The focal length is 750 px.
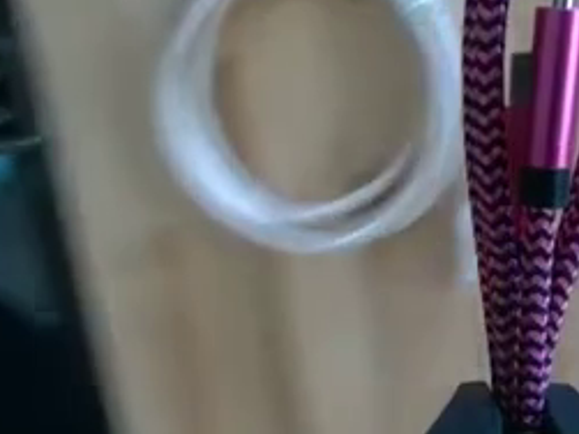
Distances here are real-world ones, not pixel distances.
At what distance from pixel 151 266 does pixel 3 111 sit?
0.090m

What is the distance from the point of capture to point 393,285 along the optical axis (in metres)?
0.340

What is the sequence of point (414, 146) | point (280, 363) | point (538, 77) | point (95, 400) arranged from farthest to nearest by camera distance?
point (95, 400) > point (280, 363) > point (414, 146) > point (538, 77)

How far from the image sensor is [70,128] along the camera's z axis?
380mm

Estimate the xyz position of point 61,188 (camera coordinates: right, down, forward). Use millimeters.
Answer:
(-104, -12, 385)

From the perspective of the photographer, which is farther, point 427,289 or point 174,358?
point 174,358

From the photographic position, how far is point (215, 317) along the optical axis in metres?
0.368

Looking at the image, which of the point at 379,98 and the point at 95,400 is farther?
the point at 95,400

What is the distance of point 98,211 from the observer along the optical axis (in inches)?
14.97

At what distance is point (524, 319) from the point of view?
8.8 centimetres

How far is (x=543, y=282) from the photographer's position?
0.088m

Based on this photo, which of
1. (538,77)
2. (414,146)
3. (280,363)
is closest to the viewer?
(538,77)

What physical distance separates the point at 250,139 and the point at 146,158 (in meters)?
0.051

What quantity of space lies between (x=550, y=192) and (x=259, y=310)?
0.925ft

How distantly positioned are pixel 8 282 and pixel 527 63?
1.146 feet

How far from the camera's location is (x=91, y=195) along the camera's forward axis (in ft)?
1.248

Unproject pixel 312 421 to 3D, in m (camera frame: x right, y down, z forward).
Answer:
(0.011, 0.099, 0.360)

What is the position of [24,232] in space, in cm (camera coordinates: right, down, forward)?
(-12.3, 0.9, 38.9)

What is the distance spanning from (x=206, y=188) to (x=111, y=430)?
138 millimetres

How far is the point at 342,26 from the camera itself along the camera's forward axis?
33.5cm

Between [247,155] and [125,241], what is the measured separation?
7.4 centimetres

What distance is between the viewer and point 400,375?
1.127 feet

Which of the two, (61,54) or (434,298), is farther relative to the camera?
(61,54)
